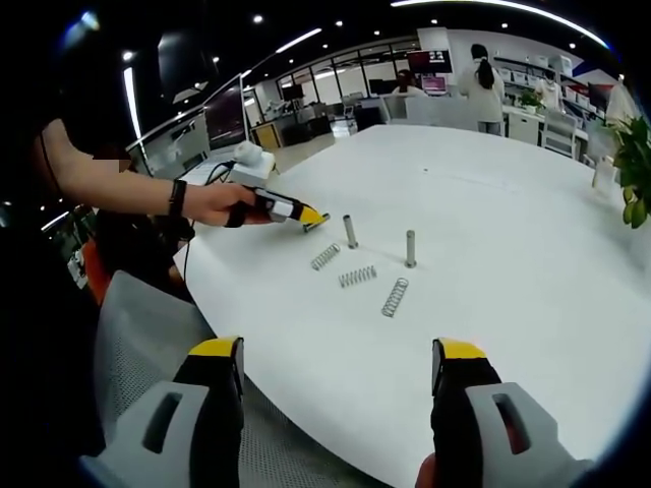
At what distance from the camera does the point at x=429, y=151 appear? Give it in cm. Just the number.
61.5
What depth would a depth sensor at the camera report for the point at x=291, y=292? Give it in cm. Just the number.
31.0
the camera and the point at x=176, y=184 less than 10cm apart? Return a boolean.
False
